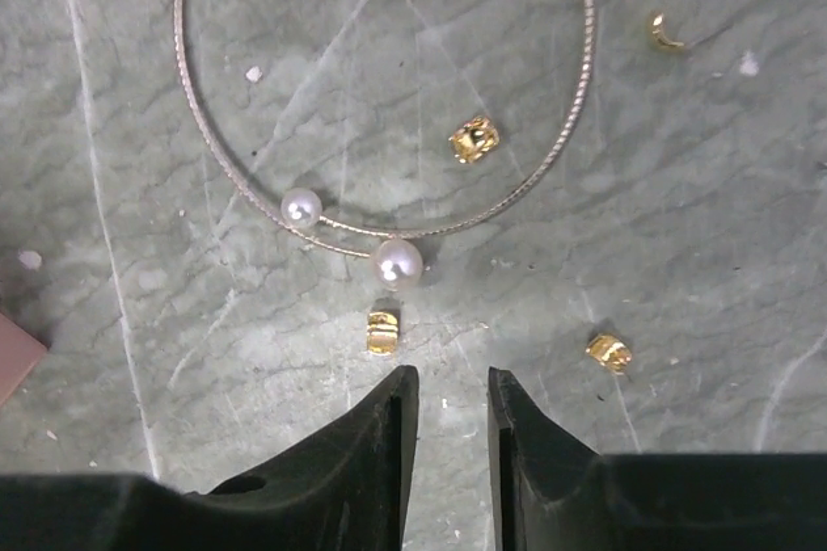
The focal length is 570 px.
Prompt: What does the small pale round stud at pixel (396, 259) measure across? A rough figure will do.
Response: 15 millimetres

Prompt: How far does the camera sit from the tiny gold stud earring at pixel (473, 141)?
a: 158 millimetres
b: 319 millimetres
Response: a

